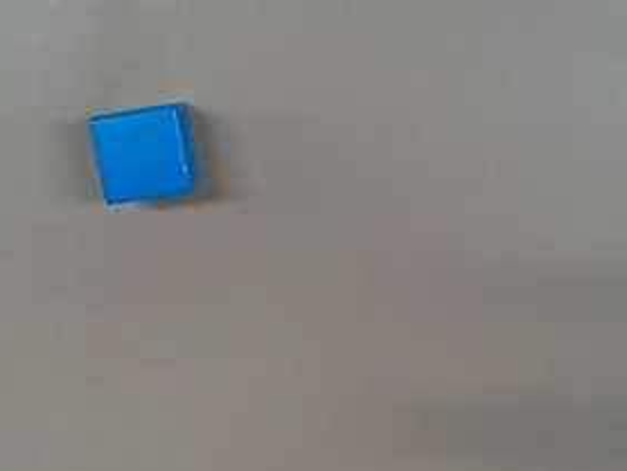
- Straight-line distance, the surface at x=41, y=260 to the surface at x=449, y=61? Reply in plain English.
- Estimated: 0.277 m.
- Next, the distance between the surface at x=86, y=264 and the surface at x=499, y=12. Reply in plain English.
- Best guess: 0.291 m.
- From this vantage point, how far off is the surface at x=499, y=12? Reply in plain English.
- Approximately 0.529 m.
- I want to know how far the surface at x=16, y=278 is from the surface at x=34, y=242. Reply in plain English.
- The distance is about 0.027 m.
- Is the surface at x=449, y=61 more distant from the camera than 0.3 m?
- Yes
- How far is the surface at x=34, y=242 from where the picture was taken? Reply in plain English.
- It's 0.542 m away.
